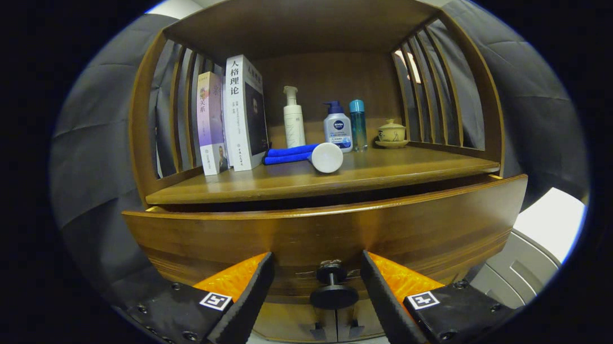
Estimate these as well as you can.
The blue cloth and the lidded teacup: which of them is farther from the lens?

The lidded teacup.

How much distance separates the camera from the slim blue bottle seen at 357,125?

41.5 centimeters.

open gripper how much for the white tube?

3.9 centimeters.

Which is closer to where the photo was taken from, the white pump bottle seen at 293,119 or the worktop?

The worktop.

